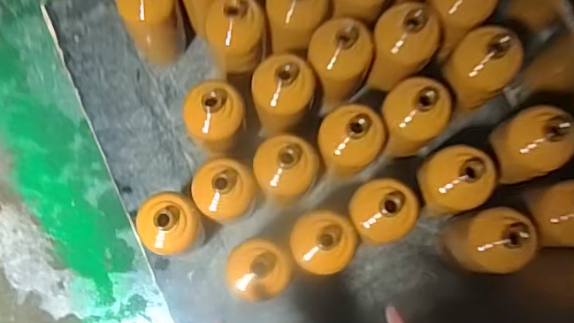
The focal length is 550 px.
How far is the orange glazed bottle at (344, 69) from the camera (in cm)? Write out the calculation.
Opposite edges: (336, 17), (336, 105)
Actual size ≈ 12.4 cm
Size in pixels = 105 - 17 = 88 px
Distance from the camera = focal length · actual size / size in pixels = 550 · 12.4 / 88 = 77.5 cm
